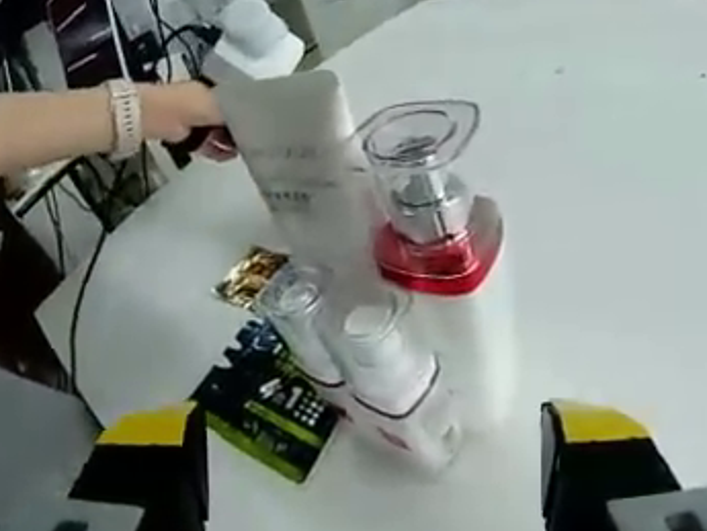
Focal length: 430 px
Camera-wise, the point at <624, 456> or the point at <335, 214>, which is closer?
the point at <624, 456>

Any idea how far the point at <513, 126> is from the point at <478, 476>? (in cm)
about 33.8 cm

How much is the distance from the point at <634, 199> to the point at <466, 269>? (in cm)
about 23.4 cm

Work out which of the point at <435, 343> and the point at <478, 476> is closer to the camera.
the point at <435, 343>

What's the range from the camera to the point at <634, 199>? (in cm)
about 27.3 cm

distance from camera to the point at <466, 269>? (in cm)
about 12.7 cm

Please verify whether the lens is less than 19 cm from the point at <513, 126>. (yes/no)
no

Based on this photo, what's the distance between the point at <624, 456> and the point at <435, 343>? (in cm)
about 7.9 cm

